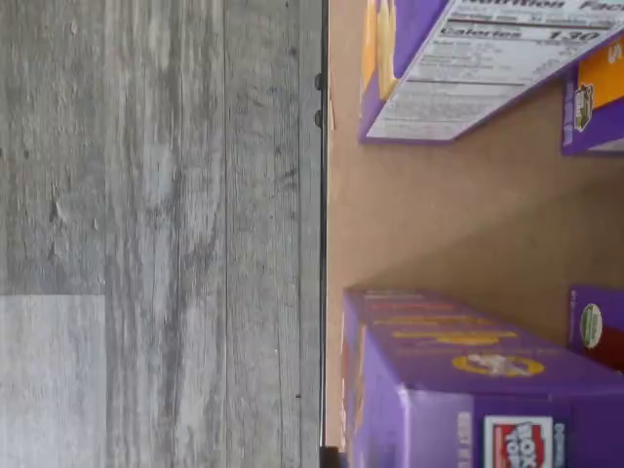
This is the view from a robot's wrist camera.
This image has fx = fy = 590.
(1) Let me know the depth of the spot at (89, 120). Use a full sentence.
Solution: The spot at (89, 120) is at a depth of 37.0 cm.
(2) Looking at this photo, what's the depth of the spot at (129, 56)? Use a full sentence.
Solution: Measured from the camera, the spot at (129, 56) is 36.9 cm away.
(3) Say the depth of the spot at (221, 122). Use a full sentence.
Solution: From the viewpoint of this photo, the spot at (221, 122) is 37.2 cm away.
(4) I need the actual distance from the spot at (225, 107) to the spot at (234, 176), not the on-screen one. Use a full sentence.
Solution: Taking depth into account, the spot at (225, 107) and the spot at (234, 176) are 4.4 cm apart.
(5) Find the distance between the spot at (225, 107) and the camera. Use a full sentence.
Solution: The camera depth at the spot at (225, 107) is 37.2 cm.
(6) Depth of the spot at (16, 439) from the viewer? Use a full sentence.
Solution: The photo places the spot at (16, 439) at a depth of 37.3 cm.
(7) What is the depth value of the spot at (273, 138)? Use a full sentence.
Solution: Along the camera's viewing axis, the spot at (273, 138) is 37.3 cm out.
